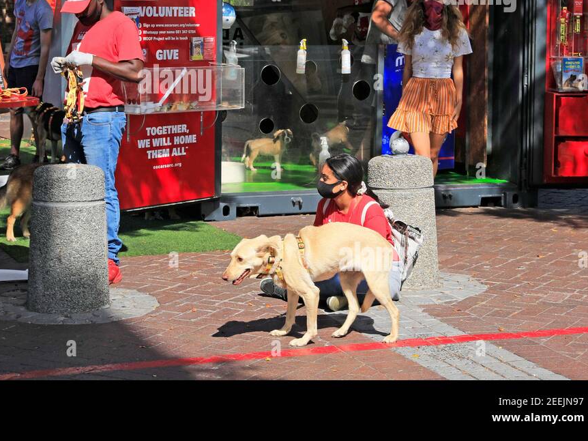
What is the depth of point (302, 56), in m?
10.133
